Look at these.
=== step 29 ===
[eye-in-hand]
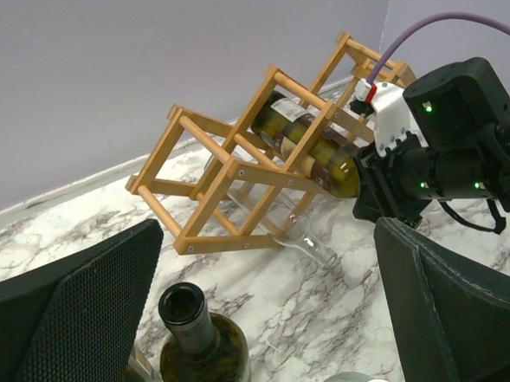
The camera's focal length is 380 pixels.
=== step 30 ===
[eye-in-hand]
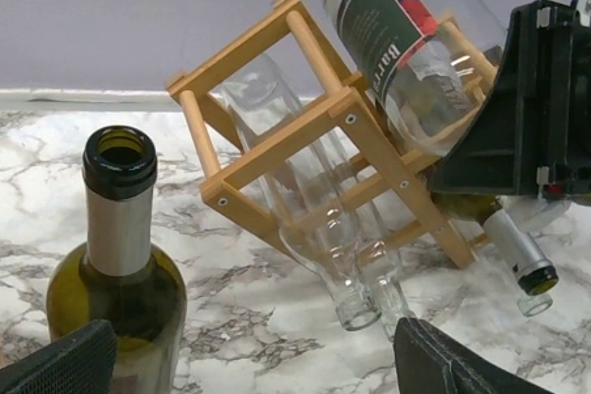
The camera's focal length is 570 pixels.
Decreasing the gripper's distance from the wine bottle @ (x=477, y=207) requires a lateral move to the right.
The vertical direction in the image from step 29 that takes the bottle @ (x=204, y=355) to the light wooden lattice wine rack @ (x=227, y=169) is up.
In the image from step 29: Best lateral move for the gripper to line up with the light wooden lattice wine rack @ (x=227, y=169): left.
